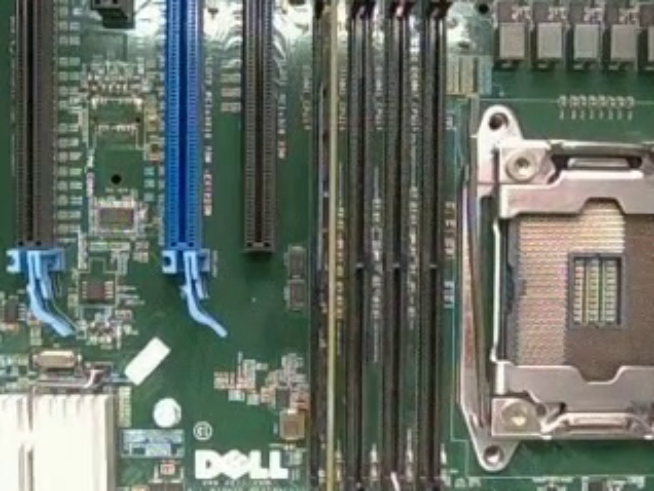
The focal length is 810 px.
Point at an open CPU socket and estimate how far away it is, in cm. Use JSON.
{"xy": [597, 284], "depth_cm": 22.8}
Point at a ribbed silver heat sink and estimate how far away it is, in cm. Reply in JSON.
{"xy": [29, 469], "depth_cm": 22.0}
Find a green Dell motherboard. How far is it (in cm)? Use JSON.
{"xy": [169, 387], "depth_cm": 22.8}
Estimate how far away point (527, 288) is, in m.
0.227
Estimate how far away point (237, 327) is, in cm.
22.8
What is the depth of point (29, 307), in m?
0.226
